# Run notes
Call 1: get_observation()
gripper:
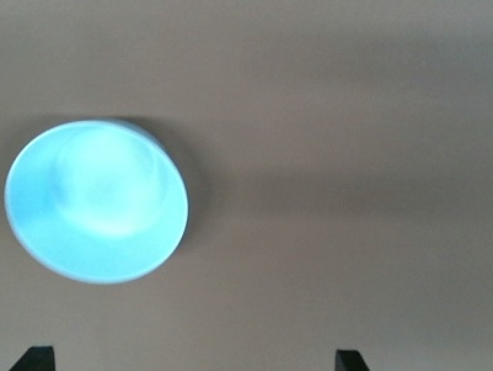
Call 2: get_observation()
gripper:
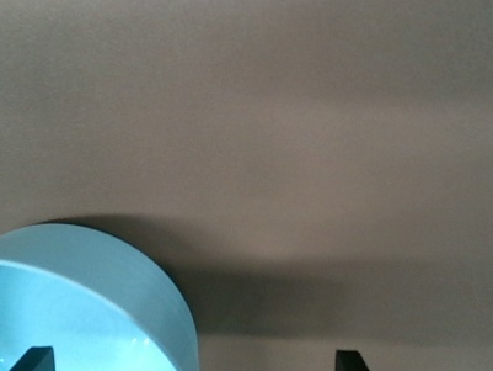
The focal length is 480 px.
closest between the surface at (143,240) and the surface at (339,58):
the surface at (339,58)
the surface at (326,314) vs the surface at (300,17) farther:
the surface at (326,314)
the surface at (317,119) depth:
154 mm
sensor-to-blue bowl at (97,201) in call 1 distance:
359 mm
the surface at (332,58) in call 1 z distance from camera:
328 mm
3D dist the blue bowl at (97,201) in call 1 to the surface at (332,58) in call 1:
201 mm
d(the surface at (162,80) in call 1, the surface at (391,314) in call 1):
278 mm
